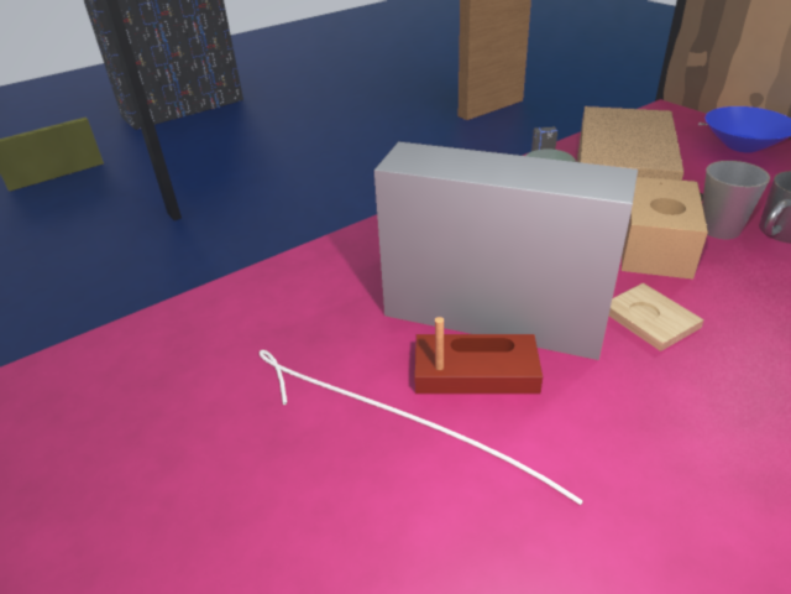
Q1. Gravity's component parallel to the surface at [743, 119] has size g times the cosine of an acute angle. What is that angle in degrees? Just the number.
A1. 45

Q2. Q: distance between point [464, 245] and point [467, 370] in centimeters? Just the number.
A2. 12.9

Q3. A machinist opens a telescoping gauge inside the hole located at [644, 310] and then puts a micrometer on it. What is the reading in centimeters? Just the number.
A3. 3.4

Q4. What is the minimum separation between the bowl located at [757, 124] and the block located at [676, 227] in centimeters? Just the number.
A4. 24.0

